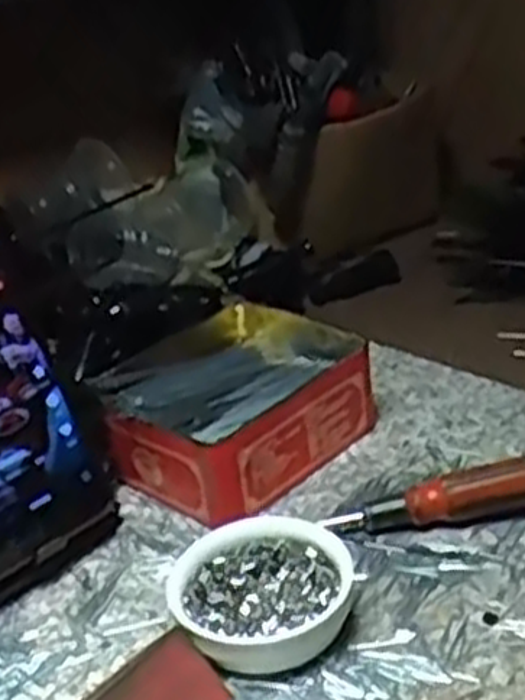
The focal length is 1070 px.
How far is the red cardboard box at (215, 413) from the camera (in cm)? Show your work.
Edges: (120, 478), (367, 342)
Real size ≈ 14.7 cm
Size in pixels = √((367 − 120)² + (478 − 342)²) = 282 px
Depth = focal length × real size ÷ size in pixels = 1070 × 14.7 ÷ 282 = 55.8 cm
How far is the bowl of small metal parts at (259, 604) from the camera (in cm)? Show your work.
Edges: (165, 595), (354, 595)
Real size ≈ 7.6 cm
Size in pixels = 354 − 165 = 189 px
Depth = focal length × real size ÷ size in pixels = 1070 × 7.6 ÷ 189 = 43.0 cm
